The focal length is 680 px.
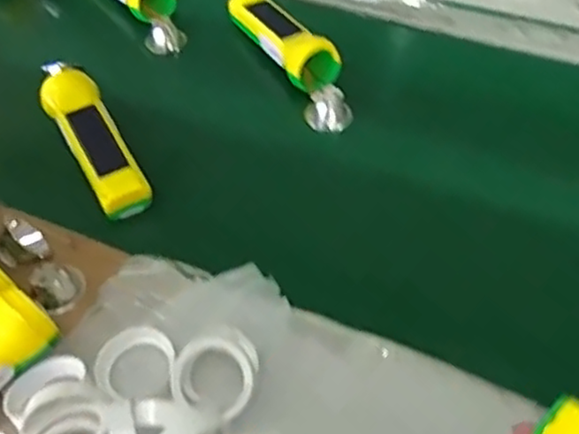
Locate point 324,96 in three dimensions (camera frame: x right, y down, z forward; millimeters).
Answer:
(34, -115, 643)

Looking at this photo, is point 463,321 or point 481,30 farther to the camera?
point 481,30

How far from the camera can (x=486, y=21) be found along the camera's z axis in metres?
0.733

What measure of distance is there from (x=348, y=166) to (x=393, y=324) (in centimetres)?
16.6

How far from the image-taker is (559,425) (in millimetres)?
252

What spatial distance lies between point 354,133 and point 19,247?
1.071 ft

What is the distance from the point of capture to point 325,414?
460 mm

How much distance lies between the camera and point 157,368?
48.6 cm

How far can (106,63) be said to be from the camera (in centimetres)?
79.0

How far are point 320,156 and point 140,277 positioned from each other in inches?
8.29

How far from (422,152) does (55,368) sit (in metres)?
0.423

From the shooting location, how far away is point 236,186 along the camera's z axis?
60.9 centimetres

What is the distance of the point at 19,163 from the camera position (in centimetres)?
103.1

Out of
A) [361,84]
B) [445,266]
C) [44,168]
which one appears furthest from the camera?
[44,168]

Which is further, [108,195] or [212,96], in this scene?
[212,96]

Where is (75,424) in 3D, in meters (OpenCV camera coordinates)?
(-0.128, 0.124, 0.410)

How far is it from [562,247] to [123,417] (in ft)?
1.149

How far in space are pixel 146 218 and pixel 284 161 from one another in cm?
13.6

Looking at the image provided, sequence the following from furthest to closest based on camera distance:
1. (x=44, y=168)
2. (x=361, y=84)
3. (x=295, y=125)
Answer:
1. (x=44, y=168)
2. (x=361, y=84)
3. (x=295, y=125)

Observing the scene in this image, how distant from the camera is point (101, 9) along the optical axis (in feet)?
2.680

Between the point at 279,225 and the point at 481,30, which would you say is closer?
the point at 279,225

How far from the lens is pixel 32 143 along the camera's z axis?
1.025 m

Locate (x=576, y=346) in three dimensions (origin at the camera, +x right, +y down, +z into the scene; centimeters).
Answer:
(22.0, 9.9, 51.5)
